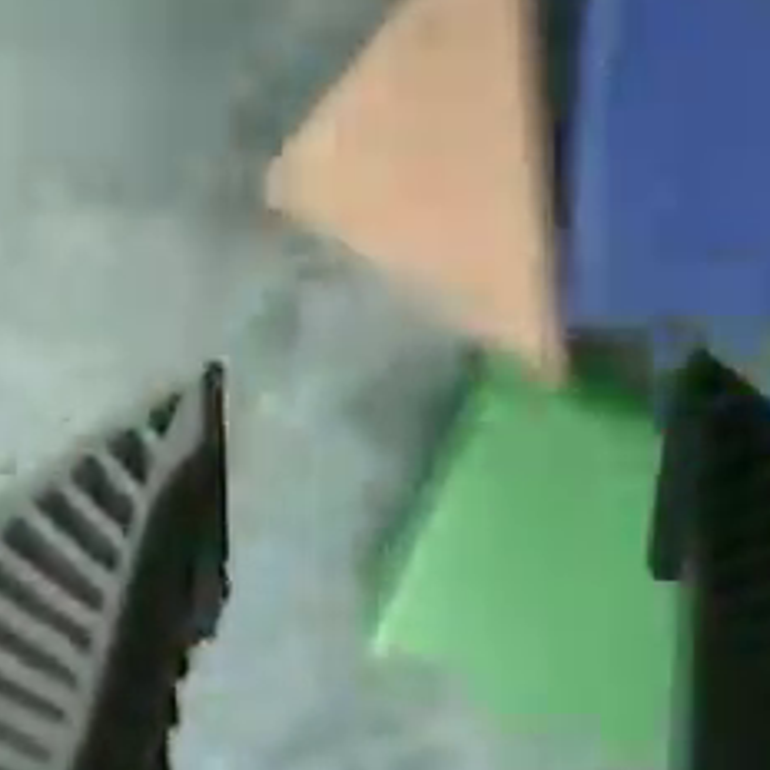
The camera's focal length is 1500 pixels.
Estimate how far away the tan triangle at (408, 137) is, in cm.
13.0
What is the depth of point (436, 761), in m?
0.174
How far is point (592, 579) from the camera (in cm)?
14.9
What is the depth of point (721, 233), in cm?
13.1
